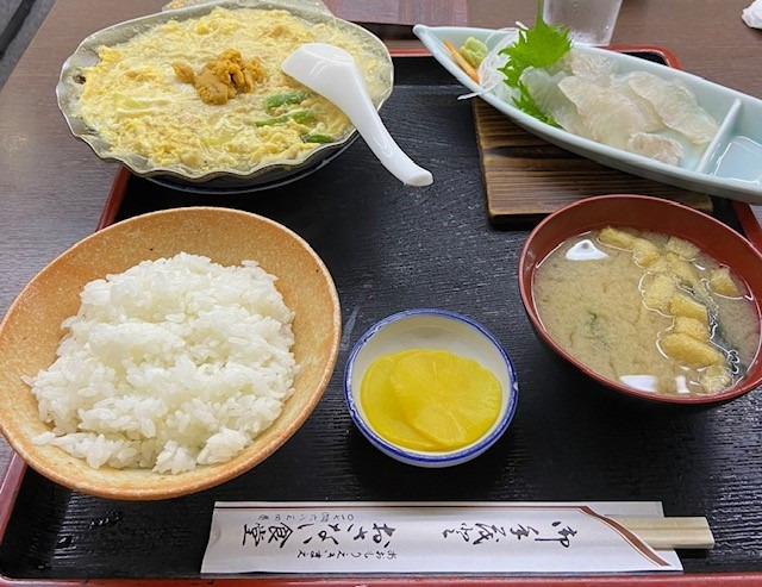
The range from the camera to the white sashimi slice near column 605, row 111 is 57.3 centimeters.
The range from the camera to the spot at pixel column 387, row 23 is 69.2 centimeters.
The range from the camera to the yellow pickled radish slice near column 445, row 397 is 43.7 centimeters.
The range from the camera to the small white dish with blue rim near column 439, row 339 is 47.3 centimeters.
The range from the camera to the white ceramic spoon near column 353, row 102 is 54.9 centimeters.
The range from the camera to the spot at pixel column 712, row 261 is 47.9 centimeters.
